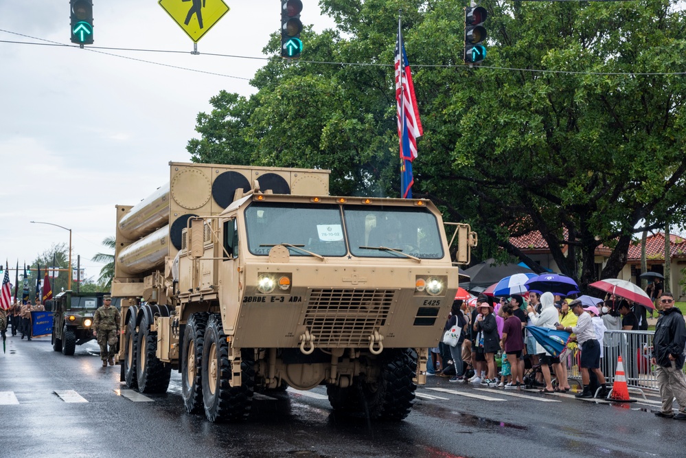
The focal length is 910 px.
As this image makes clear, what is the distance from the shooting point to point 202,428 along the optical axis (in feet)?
35.9

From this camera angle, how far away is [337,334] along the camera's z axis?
10820 mm

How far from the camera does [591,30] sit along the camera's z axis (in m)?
25.6

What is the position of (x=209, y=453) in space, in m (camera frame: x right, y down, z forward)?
(-1.35, 2.27, 9.16)

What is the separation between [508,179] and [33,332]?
24389mm

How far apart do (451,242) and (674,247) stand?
48037mm

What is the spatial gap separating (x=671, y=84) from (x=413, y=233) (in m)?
14.3

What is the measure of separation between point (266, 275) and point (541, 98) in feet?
51.7

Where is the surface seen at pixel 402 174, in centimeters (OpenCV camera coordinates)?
(138, -128, 2111)

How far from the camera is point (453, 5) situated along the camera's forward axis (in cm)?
2767

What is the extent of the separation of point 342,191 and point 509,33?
771 cm

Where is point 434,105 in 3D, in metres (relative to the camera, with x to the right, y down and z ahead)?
(2.71, -3.67, 26.88)

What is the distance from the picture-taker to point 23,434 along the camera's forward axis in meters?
10.5

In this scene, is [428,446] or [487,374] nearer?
[428,446]

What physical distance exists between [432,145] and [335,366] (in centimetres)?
1597

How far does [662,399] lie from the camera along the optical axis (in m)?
12.9

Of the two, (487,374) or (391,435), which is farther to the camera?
(487,374)

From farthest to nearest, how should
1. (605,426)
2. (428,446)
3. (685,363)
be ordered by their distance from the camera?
(685,363) > (605,426) > (428,446)

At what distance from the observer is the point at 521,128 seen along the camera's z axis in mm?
24891

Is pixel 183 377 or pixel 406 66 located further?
pixel 406 66

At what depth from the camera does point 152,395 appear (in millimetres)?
15281

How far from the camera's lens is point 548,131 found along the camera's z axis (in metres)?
25.6

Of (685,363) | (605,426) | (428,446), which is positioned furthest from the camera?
(685,363)
